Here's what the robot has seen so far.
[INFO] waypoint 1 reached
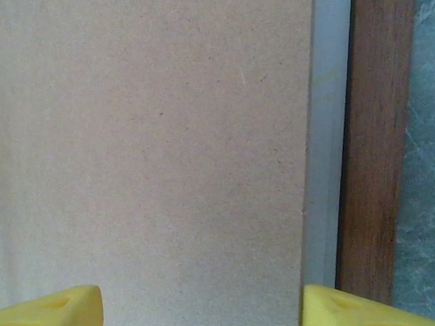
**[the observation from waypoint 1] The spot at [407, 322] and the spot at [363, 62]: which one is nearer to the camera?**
the spot at [407, 322]

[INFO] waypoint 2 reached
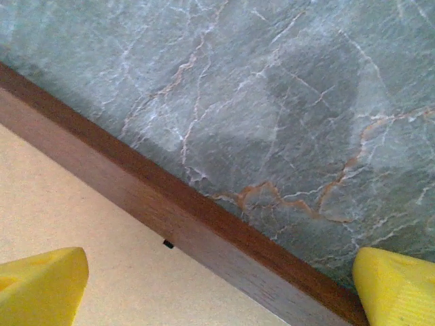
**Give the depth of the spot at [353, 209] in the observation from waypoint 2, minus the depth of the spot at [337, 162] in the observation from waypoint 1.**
-3.3 cm

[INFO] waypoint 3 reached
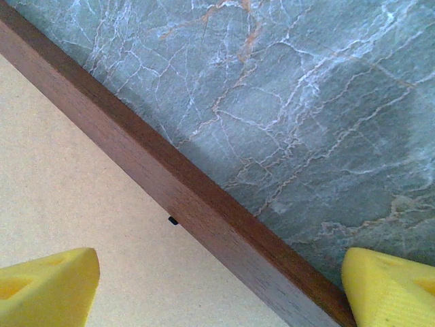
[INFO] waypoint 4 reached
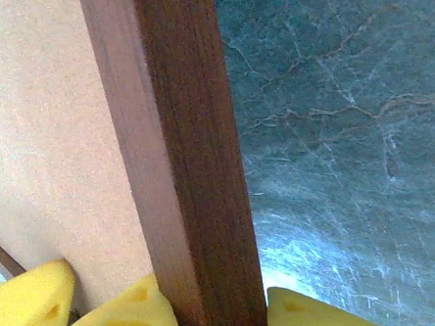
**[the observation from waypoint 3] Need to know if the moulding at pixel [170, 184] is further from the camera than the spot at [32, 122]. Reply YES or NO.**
NO

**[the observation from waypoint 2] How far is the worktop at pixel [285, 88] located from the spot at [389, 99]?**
approx. 3.0 cm

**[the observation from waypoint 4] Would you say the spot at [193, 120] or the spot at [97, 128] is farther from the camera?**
the spot at [97, 128]

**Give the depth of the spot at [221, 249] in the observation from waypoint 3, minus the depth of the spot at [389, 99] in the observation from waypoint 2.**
2.2 cm

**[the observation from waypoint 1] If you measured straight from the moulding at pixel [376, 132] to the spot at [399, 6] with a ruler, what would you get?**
approx. 3.9 cm

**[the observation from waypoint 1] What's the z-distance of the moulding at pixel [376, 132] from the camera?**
approx. 11.8 cm

